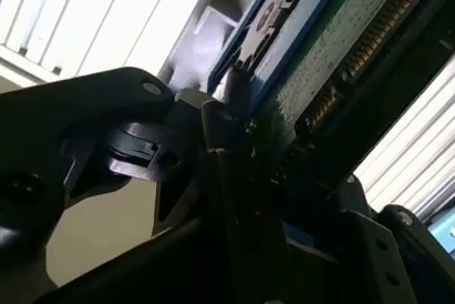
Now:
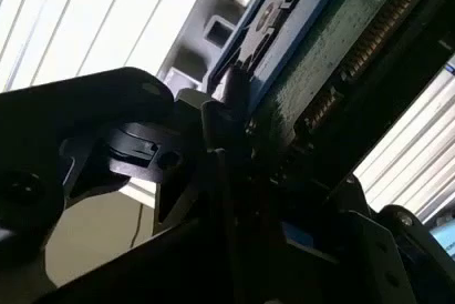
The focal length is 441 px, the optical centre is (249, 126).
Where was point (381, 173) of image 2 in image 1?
[422, 131]
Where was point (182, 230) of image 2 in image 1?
on the gripper
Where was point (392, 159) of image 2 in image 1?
[434, 115]
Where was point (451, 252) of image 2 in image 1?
out of view
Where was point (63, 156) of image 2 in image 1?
on the gripper
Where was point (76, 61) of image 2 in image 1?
[102, 8]
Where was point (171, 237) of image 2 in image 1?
on the gripper
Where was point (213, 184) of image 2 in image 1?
on the gripper
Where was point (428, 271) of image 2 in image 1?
on the gripper
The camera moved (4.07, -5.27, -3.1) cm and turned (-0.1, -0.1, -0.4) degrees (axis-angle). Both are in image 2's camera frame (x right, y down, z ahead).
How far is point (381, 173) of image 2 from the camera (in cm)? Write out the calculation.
Same point in image 1: (422, 131)
Lens distortion: small
With the camera's turn undone = (422, 131) rotated by (0.1, 0.1, 0.4) degrees = (423, 131)
Disparity in x = 423 - 381 = 42 px
Pixels from centre = 423 - 249 = 174 px
Depth = (focal length × move right - pixels from centre × move ahead) / disparity = (441 × 4.07 - 174 × (-3.1)) / 42 = (1794.87 - (-539.4)) / 42 = 2334.27 / 42 = 55.6 cm
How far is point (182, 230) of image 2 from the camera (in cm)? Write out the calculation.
Same point in image 1: it moves with the camera, so can't triangulate
Estimated depth ≈ 8.6 cm
